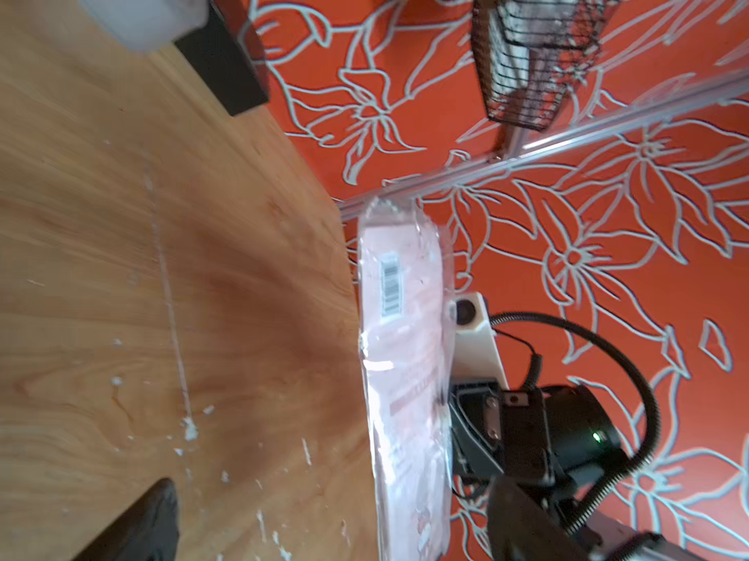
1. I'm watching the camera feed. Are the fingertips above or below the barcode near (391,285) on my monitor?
Below.
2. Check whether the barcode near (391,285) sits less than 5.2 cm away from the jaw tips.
No.
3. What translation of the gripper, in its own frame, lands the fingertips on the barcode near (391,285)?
Right by 2.8 cm / up by 2.2 cm / forward by 8.0 cm.
